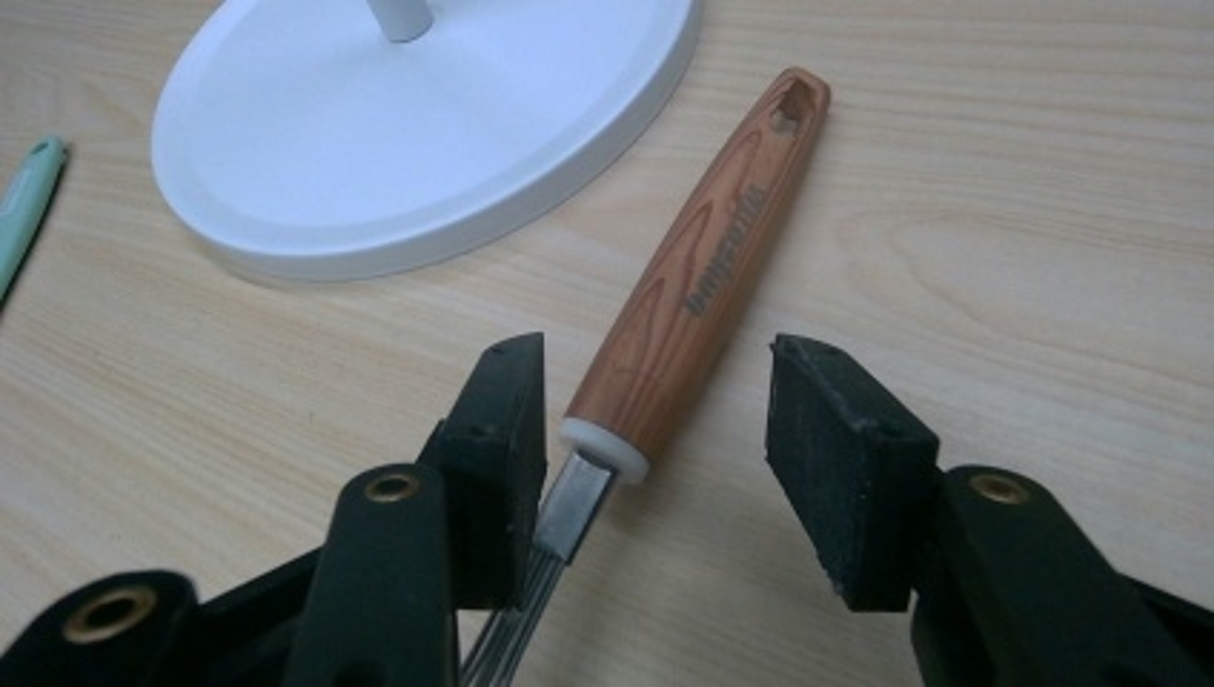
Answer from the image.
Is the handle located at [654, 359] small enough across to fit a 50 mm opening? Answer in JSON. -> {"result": true}
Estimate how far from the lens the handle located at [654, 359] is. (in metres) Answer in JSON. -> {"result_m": 0.128}
